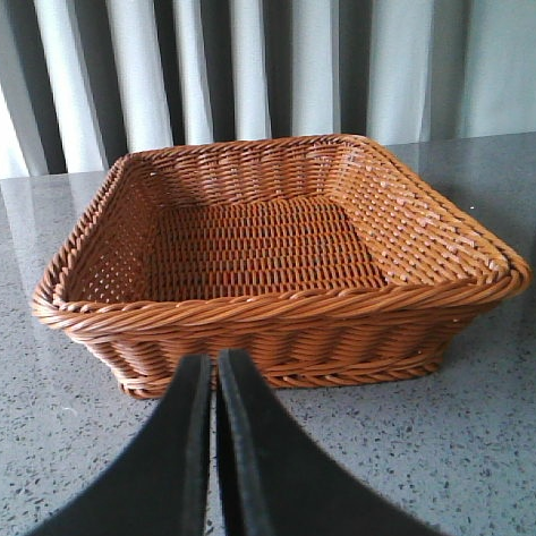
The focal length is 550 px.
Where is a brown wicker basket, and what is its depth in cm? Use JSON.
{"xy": [305, 252], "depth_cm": 44.7}
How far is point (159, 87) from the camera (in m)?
0.74
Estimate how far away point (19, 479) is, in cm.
26.1
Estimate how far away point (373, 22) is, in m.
0.72
